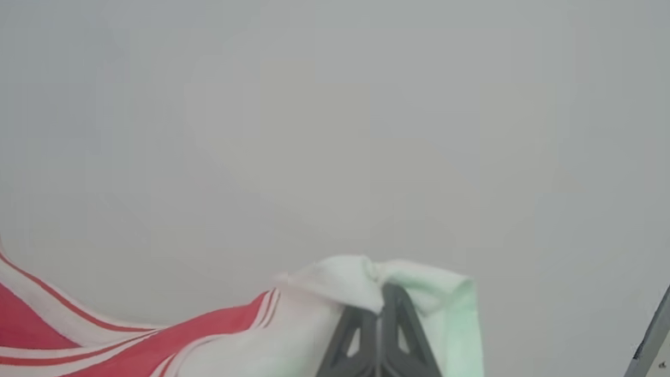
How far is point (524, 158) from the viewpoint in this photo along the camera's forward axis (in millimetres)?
406

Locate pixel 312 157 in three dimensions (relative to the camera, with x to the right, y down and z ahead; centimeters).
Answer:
(-2.3, -3.2, 45.0)

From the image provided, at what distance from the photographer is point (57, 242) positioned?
56.5 centimetres

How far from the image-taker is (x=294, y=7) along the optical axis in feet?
1.283

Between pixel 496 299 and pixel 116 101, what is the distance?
1.543 feet

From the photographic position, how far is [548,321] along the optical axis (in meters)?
0.474

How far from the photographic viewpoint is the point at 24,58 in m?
0.464

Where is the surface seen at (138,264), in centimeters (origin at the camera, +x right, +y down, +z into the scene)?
(-25.0, 9.8, 55.2)

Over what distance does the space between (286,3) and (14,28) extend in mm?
283

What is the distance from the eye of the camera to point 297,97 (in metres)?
0.426

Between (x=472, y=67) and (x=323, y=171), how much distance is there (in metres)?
0.179

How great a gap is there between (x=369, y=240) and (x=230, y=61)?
23.3cm

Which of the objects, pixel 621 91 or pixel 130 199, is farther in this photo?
pixel 130 199

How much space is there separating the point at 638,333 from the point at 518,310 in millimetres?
152

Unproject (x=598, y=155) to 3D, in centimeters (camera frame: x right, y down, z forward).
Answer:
(25.4, -3.2, 39.2)

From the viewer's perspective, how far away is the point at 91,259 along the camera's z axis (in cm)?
56.4

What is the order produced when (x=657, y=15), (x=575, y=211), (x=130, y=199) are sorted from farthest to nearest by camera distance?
(x=130, y=199), (x=575, y=211), (x=657, y=15)

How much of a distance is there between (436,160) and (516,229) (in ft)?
0.382

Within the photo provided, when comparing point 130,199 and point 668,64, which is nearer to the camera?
point 668,64

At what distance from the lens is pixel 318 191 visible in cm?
46.5

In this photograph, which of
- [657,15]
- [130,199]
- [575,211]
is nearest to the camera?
[657,15]

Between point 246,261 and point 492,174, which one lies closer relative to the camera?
point 492,174

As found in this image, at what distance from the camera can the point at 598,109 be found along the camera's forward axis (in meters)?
0.376
